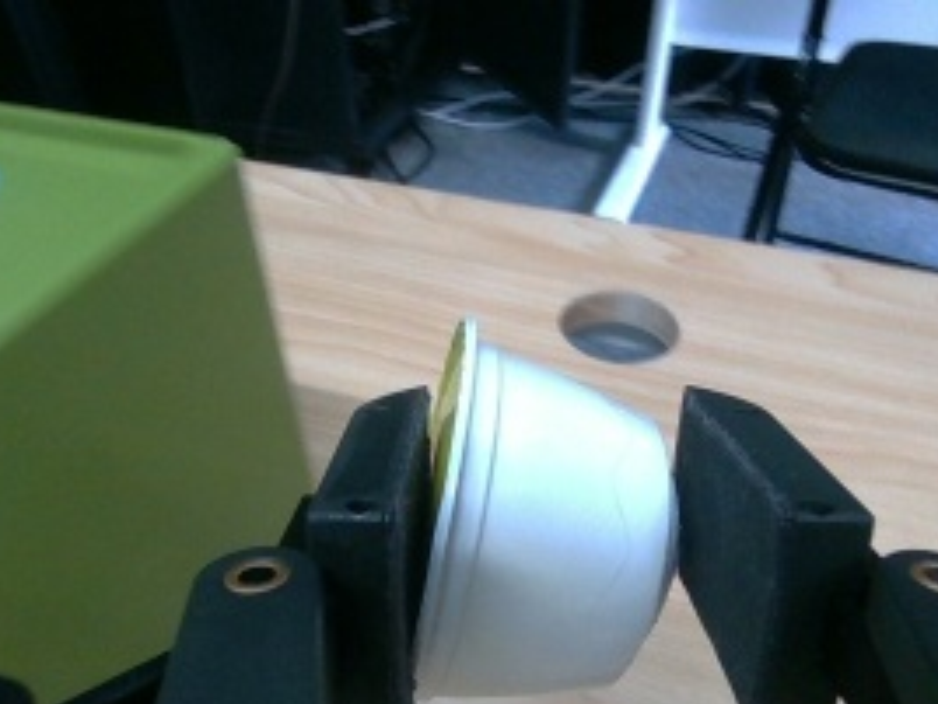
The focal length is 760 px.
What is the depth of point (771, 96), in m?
1.854
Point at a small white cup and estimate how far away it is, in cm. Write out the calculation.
Pixel: (554, 523)
Opposite edges: (538, 690), (563, 379)
Span in the image = √((563 - 538)² + (690 - 379)²) = 312 px
Real span ≈ 3.9 cm
Depth = focal length · real span / span in the image = 760 · 3.9 / 312 = 9.5 cm
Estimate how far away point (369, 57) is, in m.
1.694
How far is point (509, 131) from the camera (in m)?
1.850
